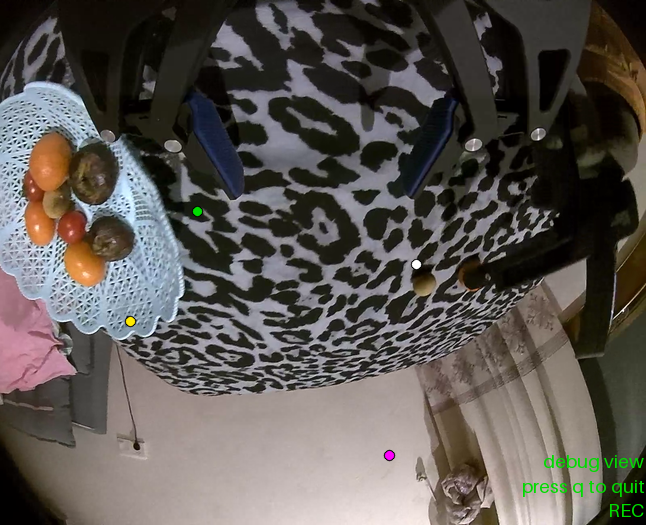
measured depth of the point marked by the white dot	26.0 cm
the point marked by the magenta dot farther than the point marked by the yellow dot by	74.4 cm
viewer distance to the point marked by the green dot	15.9 cm
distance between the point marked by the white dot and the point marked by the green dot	22.0 cm
